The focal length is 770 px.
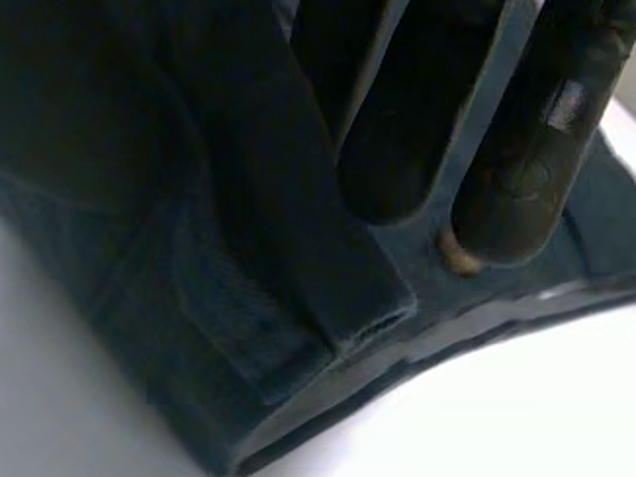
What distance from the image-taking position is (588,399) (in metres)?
0.272

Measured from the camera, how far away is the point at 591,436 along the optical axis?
0.259m

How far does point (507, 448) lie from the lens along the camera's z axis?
0.747ft

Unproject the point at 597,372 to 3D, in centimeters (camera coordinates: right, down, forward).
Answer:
(10.2, 4.9, 28.8)

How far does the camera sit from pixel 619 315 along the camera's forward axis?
33.3cm

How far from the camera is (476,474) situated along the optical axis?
0.212 meters

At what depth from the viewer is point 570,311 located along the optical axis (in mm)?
309

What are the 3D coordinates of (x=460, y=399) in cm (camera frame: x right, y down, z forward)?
(4.1, 4.7, 22.7)

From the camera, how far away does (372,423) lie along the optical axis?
201 millimetres

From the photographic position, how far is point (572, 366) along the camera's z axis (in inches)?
11.00

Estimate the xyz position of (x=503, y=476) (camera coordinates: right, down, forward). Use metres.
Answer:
(0.052, 0.066, 0.218)

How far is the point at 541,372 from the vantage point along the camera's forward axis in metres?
0.264
